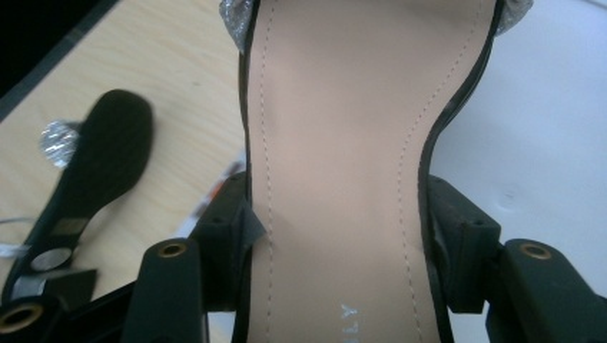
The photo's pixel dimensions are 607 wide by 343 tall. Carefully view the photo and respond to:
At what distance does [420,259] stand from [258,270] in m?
0.04

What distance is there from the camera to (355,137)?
9.1 cm

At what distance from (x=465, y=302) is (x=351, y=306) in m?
0.03

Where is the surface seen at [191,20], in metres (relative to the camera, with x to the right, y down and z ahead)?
(-0.149, -0.201, 0.413)

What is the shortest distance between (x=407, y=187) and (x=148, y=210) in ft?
1.08

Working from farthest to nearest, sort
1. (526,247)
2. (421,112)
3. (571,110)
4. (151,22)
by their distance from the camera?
(151,22) → (571,110) → (421,112) → (526,247)

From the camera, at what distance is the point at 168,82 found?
389 mm

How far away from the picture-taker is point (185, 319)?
0.158 ft

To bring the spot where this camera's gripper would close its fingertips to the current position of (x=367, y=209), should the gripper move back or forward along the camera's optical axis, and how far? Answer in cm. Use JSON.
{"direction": "back", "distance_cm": 2.5}

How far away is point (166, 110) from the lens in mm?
377

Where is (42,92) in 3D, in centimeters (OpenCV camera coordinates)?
(-34.2, -10.4, 40.5)

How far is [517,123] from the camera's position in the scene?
0.30 meters

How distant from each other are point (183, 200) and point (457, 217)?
1.049 feet

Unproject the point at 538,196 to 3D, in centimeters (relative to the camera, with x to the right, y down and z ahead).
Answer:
(21.7, 2.3, 28.4)

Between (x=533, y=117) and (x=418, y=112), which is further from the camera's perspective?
(x=533, y=117)

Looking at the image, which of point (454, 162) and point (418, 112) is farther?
point (454, 162)

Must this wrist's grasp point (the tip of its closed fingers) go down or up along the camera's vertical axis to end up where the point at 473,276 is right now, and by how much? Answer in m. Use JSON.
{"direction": "down", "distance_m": 0.018}

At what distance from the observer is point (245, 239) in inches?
3.23

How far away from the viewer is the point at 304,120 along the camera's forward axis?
9.3cm

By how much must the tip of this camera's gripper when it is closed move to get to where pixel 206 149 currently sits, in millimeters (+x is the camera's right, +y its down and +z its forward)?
(-119, -32, 245)

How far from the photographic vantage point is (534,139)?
298 millimetres

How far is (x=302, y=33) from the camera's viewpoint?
3.77 inches

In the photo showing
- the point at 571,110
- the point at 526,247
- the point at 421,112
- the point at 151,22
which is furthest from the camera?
the point at 151,22

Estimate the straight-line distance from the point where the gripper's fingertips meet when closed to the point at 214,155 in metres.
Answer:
0.27

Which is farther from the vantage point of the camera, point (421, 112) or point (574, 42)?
point (574, 42)

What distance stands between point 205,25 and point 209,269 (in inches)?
16.30

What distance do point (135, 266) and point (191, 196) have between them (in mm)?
93
